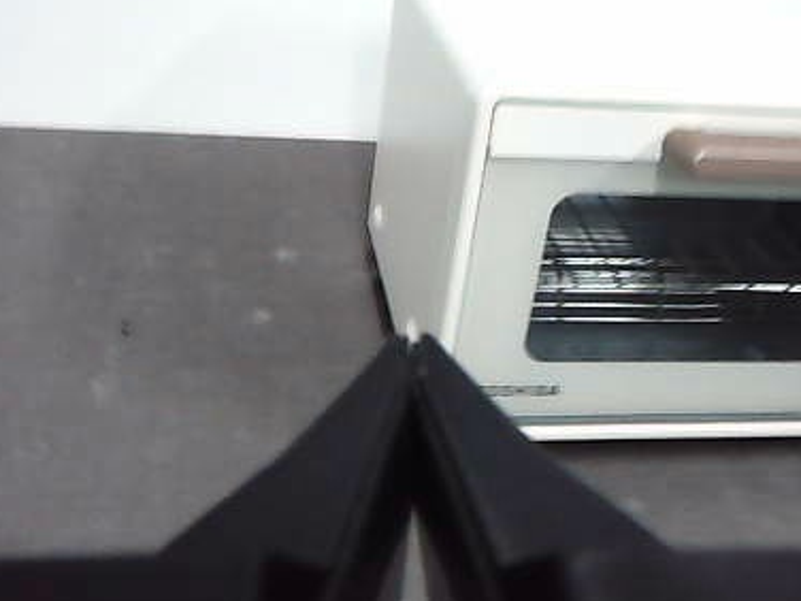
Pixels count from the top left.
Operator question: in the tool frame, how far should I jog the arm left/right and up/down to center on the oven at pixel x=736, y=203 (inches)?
Right: 5.6 in, down: 3.6 in.
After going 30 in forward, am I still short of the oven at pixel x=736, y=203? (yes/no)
No.
